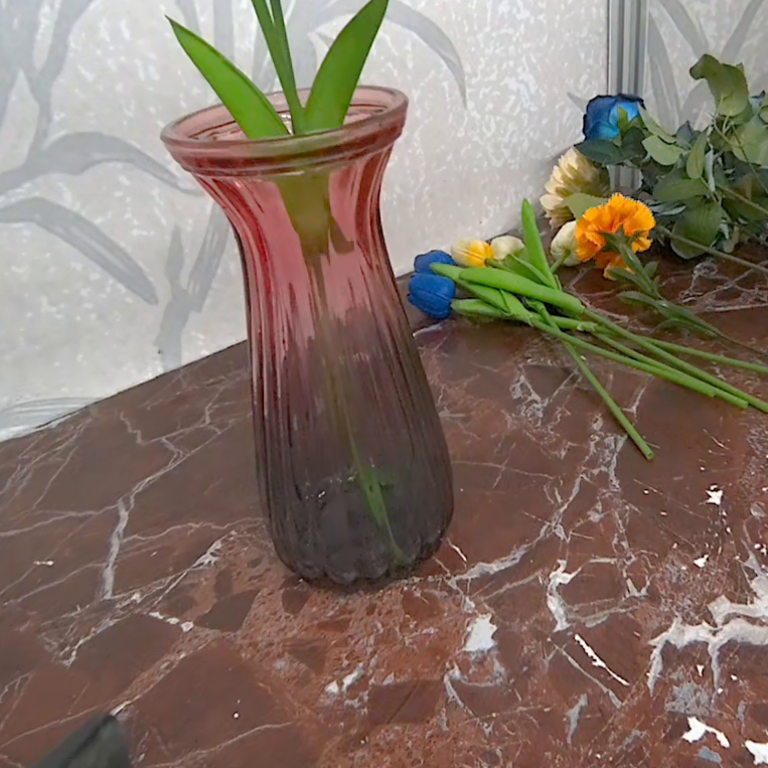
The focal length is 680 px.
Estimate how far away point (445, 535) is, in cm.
38.0
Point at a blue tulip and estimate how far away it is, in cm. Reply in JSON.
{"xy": [611, 111], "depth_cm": 72.2}
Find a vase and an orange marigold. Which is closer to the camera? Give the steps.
Vase: at (356, 472), depth ≈ 32.4 cm
Orange marigold: at (624, 220), depth ≈ 62.2 cm
Depths: 32.4 < 62.2
Closer to the camera: vase
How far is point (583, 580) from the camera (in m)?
0.35
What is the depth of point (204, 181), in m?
0.26
